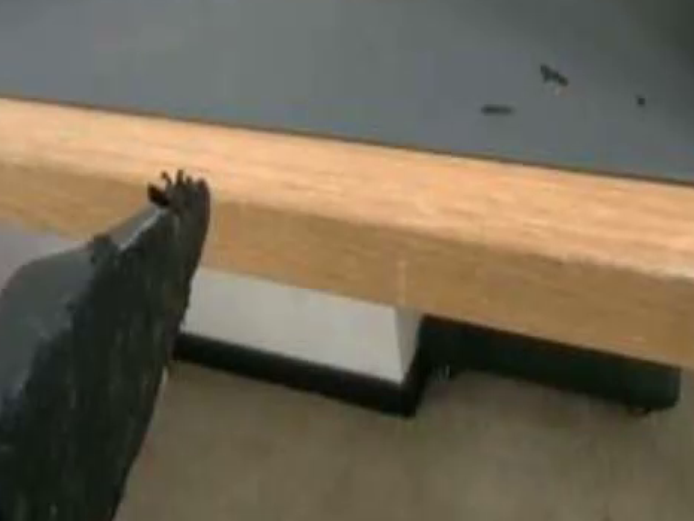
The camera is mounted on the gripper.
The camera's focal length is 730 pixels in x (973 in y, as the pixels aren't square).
foreground pick, the spot at 431,160 vs the spot at 163,66 ... The spot at 431,160
the spot at 656,304/the spot at 303,375 farther from lens ... The spot at 303,375
the spot at 481,87 range from camera ... 25.9 centimetres
